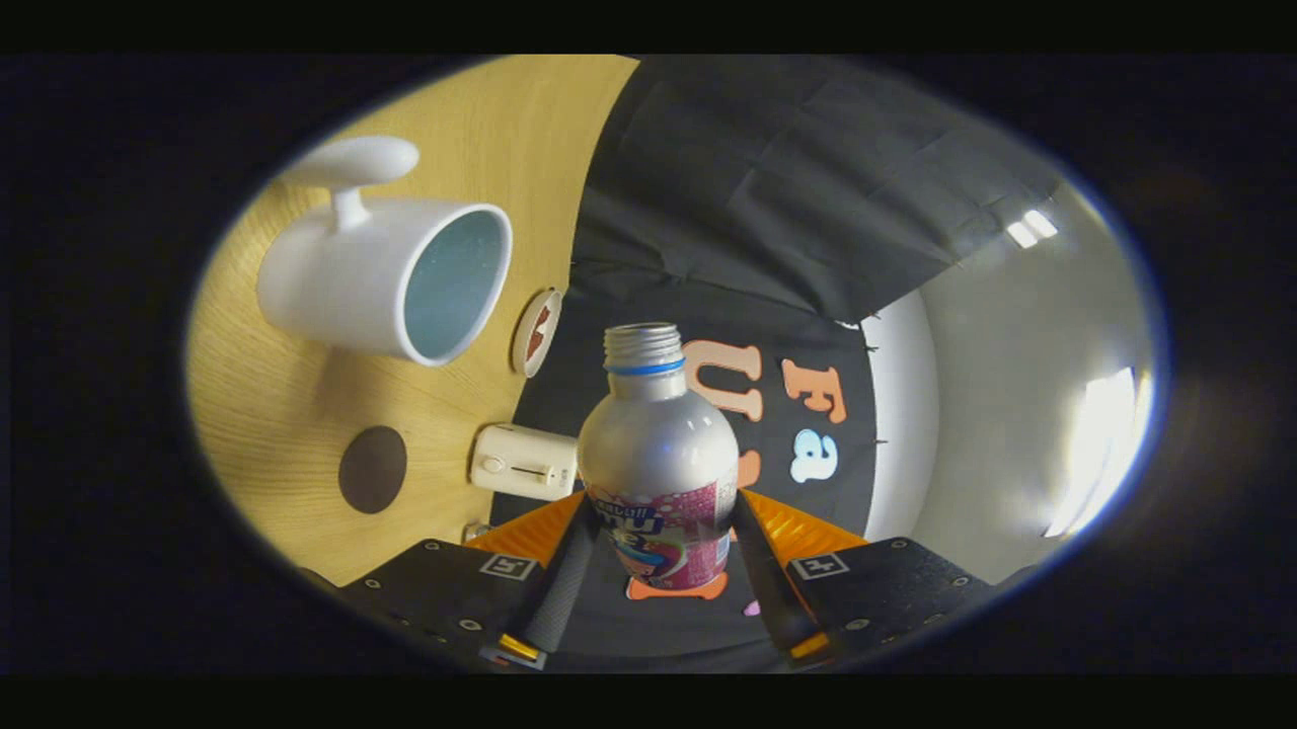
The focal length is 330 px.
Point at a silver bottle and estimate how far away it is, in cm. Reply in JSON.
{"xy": [655, 443], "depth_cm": 10.5}
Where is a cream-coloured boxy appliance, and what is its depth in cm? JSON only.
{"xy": [524, 459], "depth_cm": 45.3}
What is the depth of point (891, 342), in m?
1.517
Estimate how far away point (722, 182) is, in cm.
61.9
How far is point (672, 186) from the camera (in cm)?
64.4
